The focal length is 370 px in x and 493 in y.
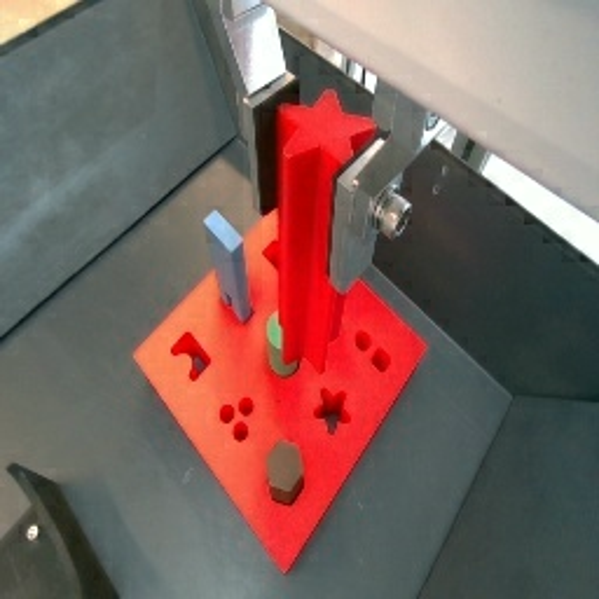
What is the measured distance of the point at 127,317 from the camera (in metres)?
0.469

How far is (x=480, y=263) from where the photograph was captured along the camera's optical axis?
40.3 cm

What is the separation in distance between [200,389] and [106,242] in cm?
24.0

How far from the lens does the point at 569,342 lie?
0.362 meters

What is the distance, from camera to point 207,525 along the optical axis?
378 mm

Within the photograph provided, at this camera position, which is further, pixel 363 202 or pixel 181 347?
pixel 181 347

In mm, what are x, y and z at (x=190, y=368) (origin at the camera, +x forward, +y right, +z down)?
(392, -110, 56)

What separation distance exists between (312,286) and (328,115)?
55 millimetres

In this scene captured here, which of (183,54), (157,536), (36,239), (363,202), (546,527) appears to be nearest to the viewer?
(363,202)

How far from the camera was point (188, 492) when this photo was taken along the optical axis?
0.390 metres

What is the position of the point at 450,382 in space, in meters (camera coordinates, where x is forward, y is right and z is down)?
(0.447, 0.194, 0.077)

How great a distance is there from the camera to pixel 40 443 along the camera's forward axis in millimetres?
405

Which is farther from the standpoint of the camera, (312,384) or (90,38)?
(90,38)

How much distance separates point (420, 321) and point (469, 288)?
74mm

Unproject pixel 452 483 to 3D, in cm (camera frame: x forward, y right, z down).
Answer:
(40.2, 17.7, 15.3)

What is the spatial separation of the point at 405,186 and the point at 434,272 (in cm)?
8.8

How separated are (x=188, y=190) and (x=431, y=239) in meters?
0.354

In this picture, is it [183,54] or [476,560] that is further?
[183,54]

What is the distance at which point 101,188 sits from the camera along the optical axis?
1.631ft

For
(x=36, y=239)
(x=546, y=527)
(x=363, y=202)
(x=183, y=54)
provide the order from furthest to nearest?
(x=183, y=54), (x=36, y=239), (x=546, y=527), (x=363, y=202)

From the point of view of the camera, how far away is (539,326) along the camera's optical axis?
37.9 centimetres

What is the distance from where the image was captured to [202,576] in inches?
14.19
